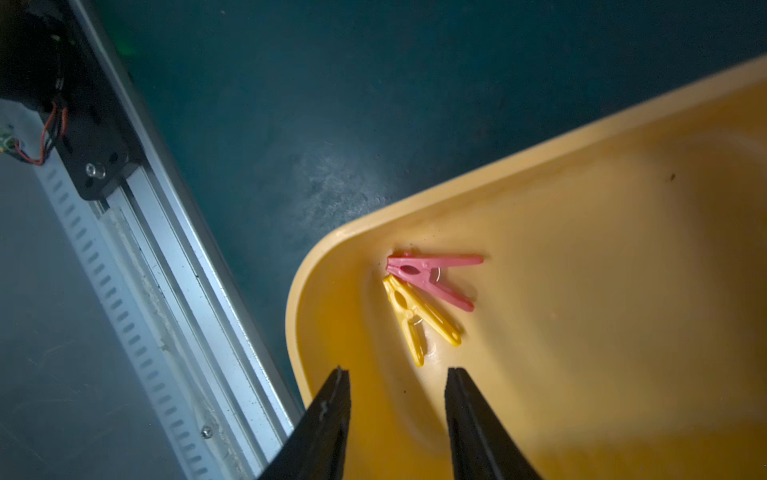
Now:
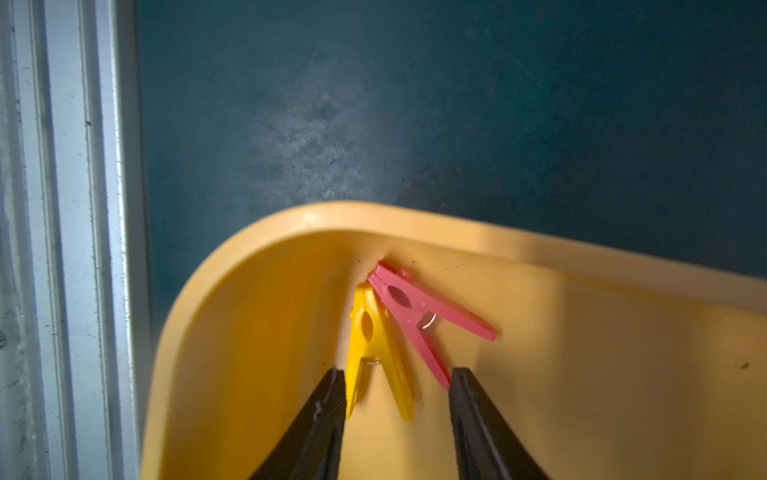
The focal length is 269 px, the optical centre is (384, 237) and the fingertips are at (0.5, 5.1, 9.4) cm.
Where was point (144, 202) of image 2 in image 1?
[244, 303]
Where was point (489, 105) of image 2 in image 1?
[404, 121]
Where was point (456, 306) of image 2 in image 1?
[449, 255]
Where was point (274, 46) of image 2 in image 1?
[270, 169]
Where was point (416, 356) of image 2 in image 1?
[442, 301]
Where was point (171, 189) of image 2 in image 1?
[255, 286]
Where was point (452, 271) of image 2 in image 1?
[437, 235]
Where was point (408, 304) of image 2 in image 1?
[417, 271]
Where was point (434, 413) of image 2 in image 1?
[476, 332]
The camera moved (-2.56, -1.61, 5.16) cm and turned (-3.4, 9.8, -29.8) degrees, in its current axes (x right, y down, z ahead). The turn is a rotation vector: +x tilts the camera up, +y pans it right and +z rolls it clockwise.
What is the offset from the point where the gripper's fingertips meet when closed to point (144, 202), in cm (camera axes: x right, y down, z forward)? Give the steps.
In image 1: (244, 303)
Lens distortion: small, but non-square pixels can throw off triangulation
Depth ~ 14.4 cm
Right of the camera = (x - centre x) * depth / focal length = (144 - 384) * 14.4 / 269 = -12.8 cm
Down from the camera = (y - centre y) * depth / focal length = (202 - 237) * 14.4 / 269 = -1.9 cm
From the fingertips = (right, down, depth) - fingertips = (-12.8, -1.9, 14.4) - (0.5, 5.1, 9.4) = (-13.3, -7.0, 5.0) cm
If I closed now, would that point be between the fingertips? no
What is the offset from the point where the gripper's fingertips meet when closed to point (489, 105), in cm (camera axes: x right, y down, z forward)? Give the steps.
In image 1: (404, 121)
Lens distortion: small
With the camera's turn undone = (404, 121) rotated by (3.4, -9.8, 29.8) degrees = (420, 118)
Disparity in x = 420 - 489 = -69 px
Pixels from centre = 420 - 384 = 36 px
Depth = (focal length * move right - pixels from centre * move ahead) / disparity = (269 * (-2.56) - 36 * 5.16) / (-69) = (-688.64 - 185.76) / (-69) = -874.4 / (-69) = 12.7 cm
Right of the camera ~ 4.9 cm
Down from the camera ~ -5.8 cm
From the fingertips = (right, down, depth) - fingertips = (4.9, -5.8, 12.7) - (0.5, 5.1, 9.4) = (4.4, -10.9, 3.3) cm
If I closed now, would that point be between the fingertips? no
